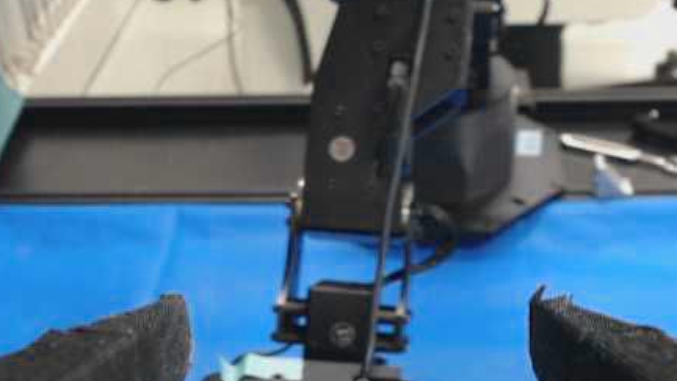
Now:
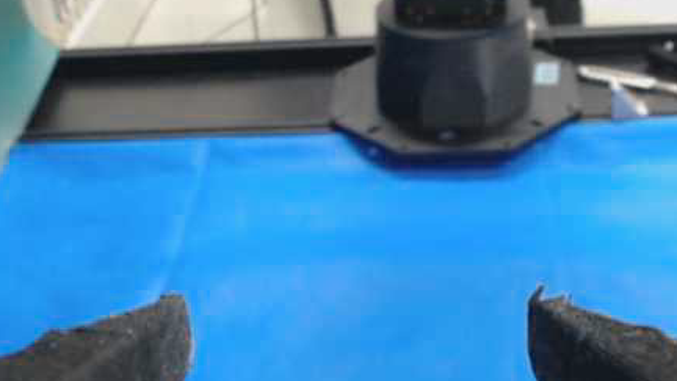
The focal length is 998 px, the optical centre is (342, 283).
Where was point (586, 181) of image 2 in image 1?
[570, 265]
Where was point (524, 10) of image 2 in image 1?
[508, 81]
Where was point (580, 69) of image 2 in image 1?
[563, 137]
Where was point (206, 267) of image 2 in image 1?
hidden
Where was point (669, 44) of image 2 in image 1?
[654, 112]
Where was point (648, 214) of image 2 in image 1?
[633, 305]
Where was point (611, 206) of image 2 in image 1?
[596, 295]
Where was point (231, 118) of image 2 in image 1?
[202, 181]
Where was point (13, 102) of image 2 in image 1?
out of view
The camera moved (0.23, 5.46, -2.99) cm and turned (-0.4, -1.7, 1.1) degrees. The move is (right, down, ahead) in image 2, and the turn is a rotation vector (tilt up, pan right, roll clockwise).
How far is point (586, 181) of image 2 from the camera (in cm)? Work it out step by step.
In image 1: (570, 265)
Lens distortion: small
Corrected for the turn = (570, 265) rotated by (0.4, 1.7, -1.1) degrees = (601, 253)
Parallax in y = 253 - 181 = 72 px
Pixels from centre = 253 - 283 = -30 px
Depth = (focal length * move down - pixels from centre * move ahead) / parallax = (998 * 5.46 - (-30) * (-2.99)) / 72 = (5449.08 - 89.7) / 72 = 5359.38 / 72 = 74.4 cm
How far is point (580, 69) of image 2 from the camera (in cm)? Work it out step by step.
In image 1: (563, 137)
Lens distortion: small
Corrected for the turn = (563, 137) rotated by (0.4, 1.7, -1.1) degrees = (592, 124)
Parallax in y = 124 - 69 = 55 px
Pixels from centre = 124 - 283 = -159 px
Depth = (focal length * move down - pixels from centre * move ahead) / parallax = (998 * 5.46 - (-159) * (-2.99)) / 55 = (5449.08 - 475.41) / 55 = 4973.67 / 55 = 90.4 cm
